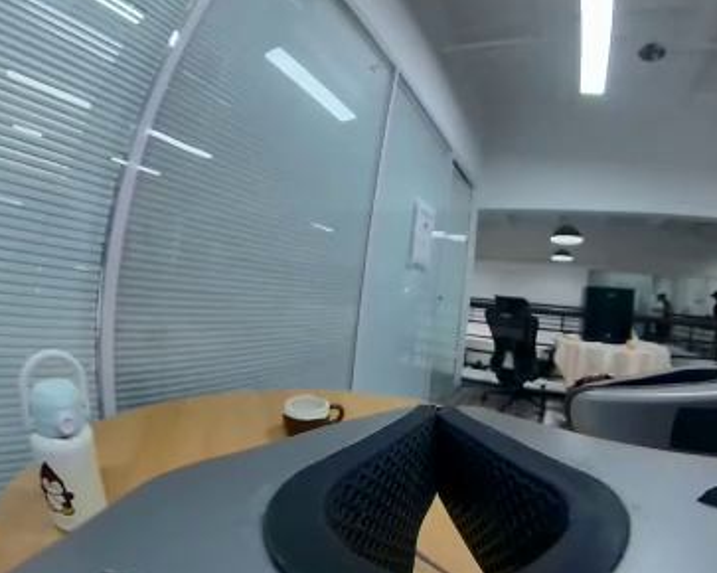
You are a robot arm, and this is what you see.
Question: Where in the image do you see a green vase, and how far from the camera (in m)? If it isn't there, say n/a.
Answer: n/a

Question: Say the depth of the brown-and-white coffee cup. If it isn't there, say n/a.
Answer: 0.63 m

